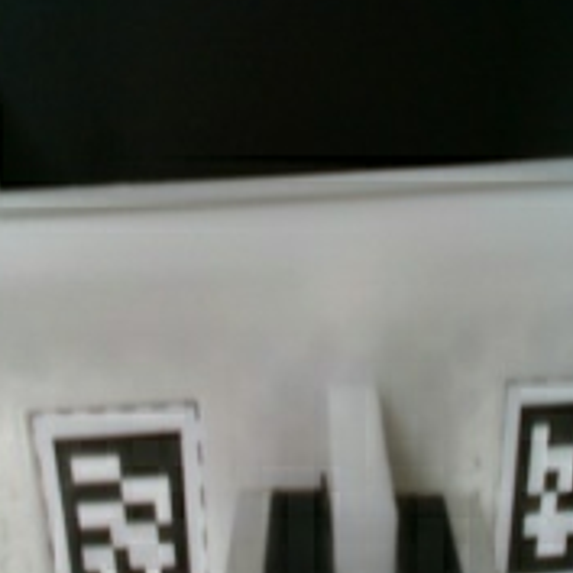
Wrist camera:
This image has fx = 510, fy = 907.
Q: How far would I have to move to get from point 76,137 to point 322,118 in a straight line?
A) 6.0 cm B) 3.9 cm C) 2.6 cm
A: A
Q: For this image, determine the depth of point 76,137.
A) 12.7 cm B) 7.1 cm C) 4.0 cm
A: A
Q: Along the viewing direction, how far away is point 393,127?
A) 6.9 cm B) 12.4 cm
A: B
